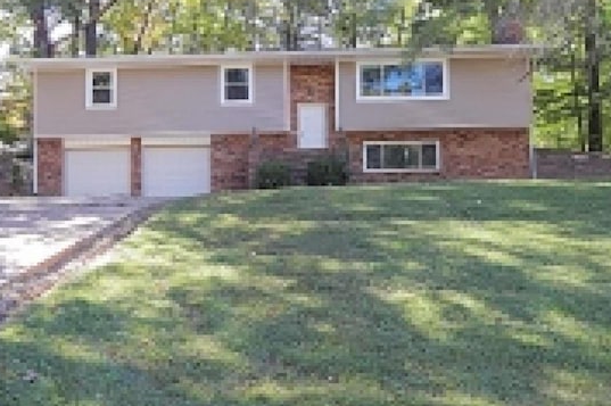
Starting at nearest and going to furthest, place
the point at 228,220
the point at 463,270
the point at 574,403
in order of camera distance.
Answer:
1. the point at 574,403
2. the point at 463,270
3. the point at 228,220

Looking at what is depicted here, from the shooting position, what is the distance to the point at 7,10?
29.1 metres

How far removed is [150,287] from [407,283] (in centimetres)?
236

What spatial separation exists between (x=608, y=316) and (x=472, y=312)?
1.02m

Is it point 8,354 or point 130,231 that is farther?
point 130,231

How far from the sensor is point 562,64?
26.6 m

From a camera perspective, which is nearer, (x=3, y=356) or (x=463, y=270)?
(x=3, y=356)

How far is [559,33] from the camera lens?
35.5 ft

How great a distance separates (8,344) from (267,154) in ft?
51.6

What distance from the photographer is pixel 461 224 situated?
33.6ft

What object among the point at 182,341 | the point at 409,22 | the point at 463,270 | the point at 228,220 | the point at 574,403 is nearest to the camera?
the point at 574,403

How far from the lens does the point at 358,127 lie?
20506mm

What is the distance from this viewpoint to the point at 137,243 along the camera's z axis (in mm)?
9519

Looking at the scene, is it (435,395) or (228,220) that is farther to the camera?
(228,220)

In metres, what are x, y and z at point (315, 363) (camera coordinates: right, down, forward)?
(0.07, 1.05, 4.88)

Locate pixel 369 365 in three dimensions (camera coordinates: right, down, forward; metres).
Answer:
(0.41, 1.06, 4.86)

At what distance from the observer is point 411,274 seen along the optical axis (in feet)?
23.3

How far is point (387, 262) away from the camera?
7657 mm

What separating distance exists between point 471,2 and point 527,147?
5.68m

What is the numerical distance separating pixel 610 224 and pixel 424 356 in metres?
6.37

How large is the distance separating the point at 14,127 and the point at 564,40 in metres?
22.9

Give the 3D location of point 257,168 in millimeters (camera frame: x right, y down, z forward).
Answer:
(-1276, -910, 19892)

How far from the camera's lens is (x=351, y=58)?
67.1ft
